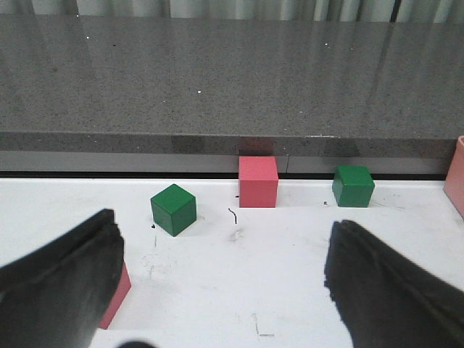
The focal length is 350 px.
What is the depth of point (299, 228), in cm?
54.3
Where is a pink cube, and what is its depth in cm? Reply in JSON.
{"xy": [258, 177], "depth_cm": 54.3}
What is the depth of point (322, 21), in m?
1.065
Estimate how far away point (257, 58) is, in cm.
82.9
